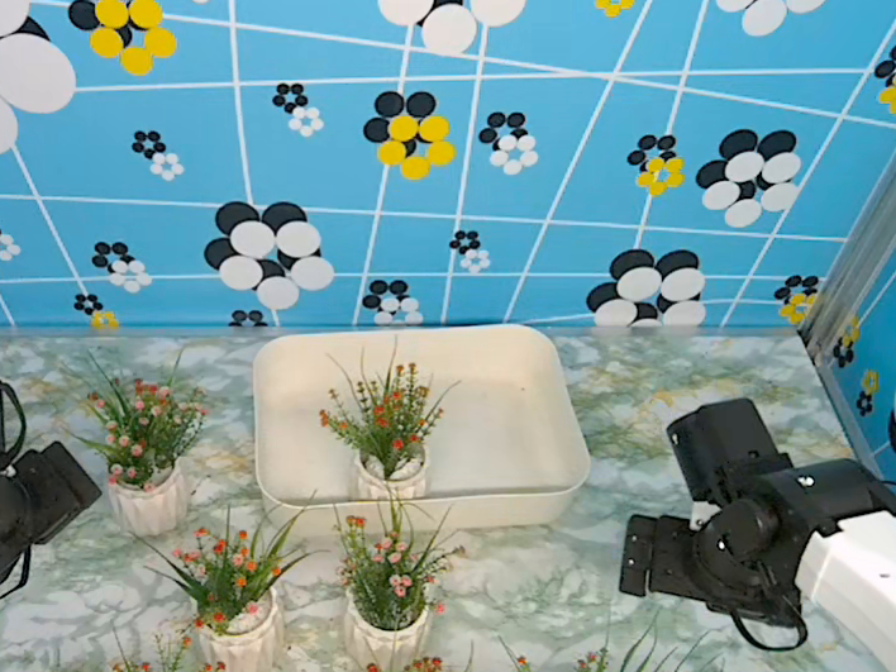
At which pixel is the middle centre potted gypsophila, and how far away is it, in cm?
(390, 567), 86.2 cm
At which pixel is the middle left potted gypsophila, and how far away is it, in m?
(232, 577), 0.849 m
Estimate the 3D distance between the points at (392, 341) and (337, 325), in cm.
32.4
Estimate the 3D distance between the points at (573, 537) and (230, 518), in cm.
38.4
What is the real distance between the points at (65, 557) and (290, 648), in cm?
27.1
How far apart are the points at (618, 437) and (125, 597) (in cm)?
60.5
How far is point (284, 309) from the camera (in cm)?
125.5
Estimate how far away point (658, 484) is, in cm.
107.6
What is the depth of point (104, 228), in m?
1.150
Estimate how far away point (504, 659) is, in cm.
78.4
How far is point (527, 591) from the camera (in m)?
0.993
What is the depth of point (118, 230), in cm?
114.9
